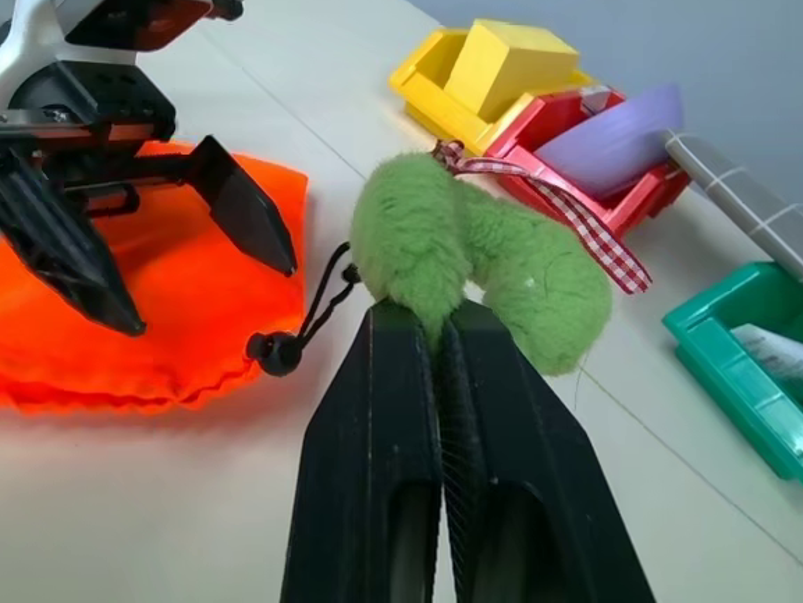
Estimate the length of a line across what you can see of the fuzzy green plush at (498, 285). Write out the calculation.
Physical size ≈ 5.7 cm
Edges: (355, 209), (595, 337)
Size in the image = √((595 - 355)² + (337 - 209)²) = 272 px
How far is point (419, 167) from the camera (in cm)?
11.0
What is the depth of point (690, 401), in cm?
33.7
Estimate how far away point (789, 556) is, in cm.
27.3
